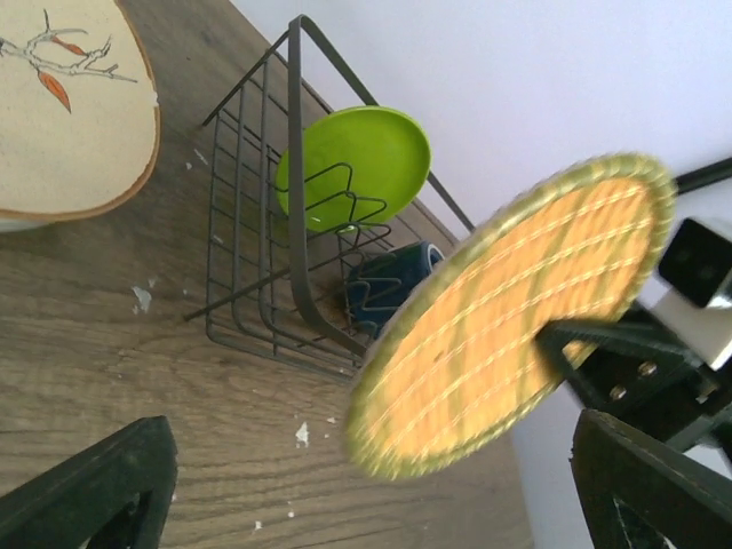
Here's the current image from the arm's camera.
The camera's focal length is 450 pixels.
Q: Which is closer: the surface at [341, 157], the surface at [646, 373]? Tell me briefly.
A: The surface at [646, 373], it seems.
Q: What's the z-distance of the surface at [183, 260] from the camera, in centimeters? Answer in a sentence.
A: The surface at [183, 260] sits about 30.9 cm away.
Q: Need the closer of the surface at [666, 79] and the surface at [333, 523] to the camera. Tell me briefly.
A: The surface at [333, 523], it seems.
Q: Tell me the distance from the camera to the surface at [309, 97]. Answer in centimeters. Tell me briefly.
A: Estimated at 57.6 cm.
